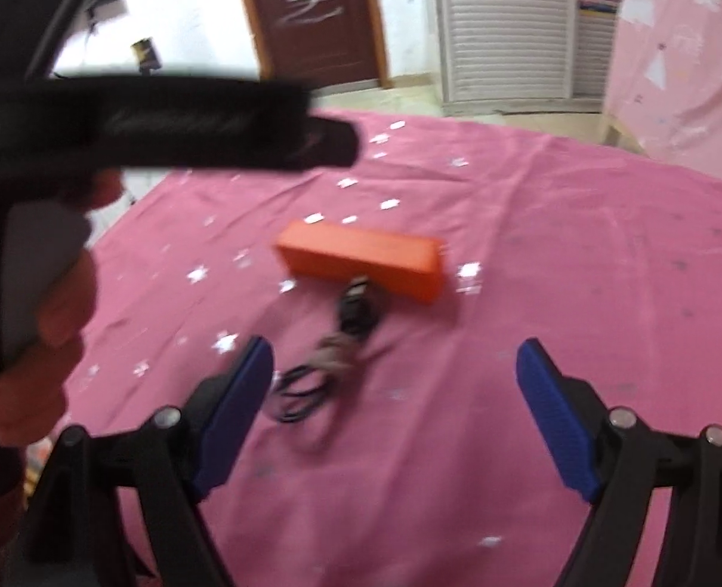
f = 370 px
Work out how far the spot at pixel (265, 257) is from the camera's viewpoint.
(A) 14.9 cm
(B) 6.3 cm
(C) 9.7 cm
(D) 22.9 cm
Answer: D
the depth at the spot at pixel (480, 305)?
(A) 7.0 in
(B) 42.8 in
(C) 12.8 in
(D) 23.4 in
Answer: A
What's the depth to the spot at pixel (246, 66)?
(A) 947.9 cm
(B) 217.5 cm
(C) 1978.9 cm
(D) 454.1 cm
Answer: B
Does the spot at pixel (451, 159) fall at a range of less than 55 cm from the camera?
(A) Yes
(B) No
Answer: A
